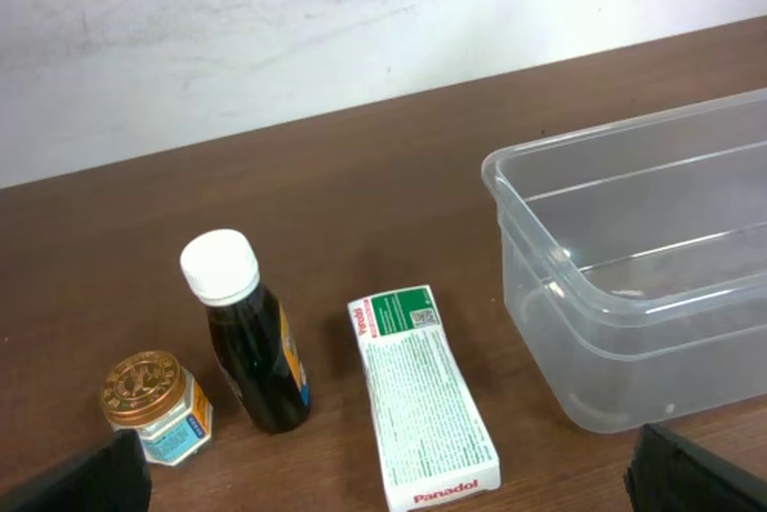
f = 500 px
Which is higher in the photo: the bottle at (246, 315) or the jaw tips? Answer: The bottle at (246, 315).
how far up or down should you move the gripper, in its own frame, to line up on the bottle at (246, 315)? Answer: Down 4 centimetres.
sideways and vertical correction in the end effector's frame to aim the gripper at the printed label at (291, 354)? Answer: Left 5 centimetres; down 7 centimetres.
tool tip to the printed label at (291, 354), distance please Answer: 16 centimetres.
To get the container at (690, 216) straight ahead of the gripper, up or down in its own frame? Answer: Down.
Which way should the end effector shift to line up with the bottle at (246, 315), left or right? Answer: Left.
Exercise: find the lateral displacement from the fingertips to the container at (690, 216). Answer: Right 19 centimetres.
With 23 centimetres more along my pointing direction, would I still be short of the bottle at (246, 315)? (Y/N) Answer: N.
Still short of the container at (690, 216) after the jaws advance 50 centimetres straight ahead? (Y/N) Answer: N.
